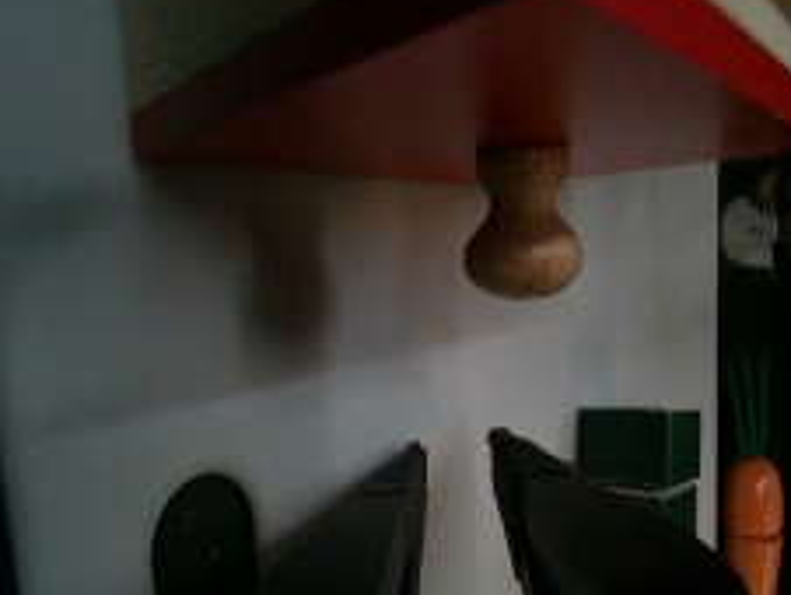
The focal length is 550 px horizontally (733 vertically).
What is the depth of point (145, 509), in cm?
9.9
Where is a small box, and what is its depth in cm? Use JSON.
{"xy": [631, 446], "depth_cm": 18.9}
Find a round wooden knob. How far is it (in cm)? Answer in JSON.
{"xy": [523, 246], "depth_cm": 9.6}
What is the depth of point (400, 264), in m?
0.141
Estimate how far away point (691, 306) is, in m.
0.284
